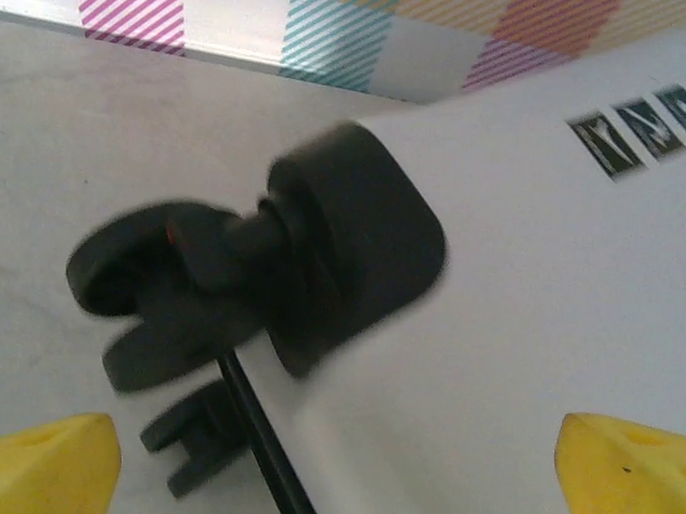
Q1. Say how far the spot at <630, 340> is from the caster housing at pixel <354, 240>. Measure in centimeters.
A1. It comes to 9 centimeters.

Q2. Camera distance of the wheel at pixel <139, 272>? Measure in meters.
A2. Roughly 0.15 meters from the viewpoint.

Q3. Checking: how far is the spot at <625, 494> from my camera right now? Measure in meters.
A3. About 0.07 meters from the camera.

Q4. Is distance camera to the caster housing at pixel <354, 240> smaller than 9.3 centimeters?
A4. No.

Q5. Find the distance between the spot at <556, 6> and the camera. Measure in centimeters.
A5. Depth: 40 centimeters.

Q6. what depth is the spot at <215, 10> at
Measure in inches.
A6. Around 16 inches.

